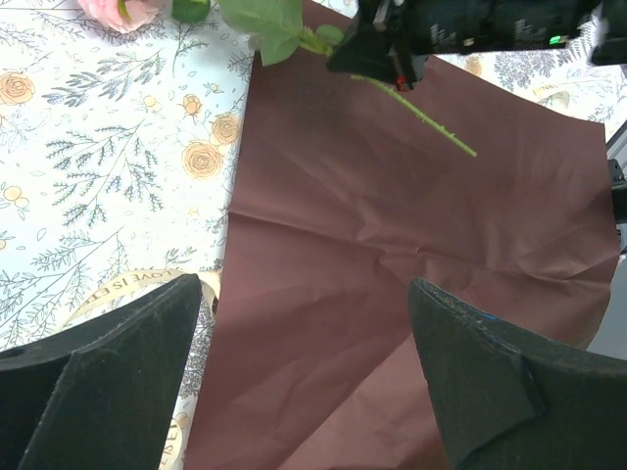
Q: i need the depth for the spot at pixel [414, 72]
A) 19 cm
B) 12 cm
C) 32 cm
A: C
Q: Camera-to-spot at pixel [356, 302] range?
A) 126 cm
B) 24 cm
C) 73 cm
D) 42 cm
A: D
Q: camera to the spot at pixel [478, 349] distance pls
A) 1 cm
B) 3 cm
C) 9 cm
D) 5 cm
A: C
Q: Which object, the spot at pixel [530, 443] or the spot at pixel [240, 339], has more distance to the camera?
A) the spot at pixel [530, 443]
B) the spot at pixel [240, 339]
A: B
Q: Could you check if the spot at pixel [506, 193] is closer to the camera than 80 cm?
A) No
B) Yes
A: B
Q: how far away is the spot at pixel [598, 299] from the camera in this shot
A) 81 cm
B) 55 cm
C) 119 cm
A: B
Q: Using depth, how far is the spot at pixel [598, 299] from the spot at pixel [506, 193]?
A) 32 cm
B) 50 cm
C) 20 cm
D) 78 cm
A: C
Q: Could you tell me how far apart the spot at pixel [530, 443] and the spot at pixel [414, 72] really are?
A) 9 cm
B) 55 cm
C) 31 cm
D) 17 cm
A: C
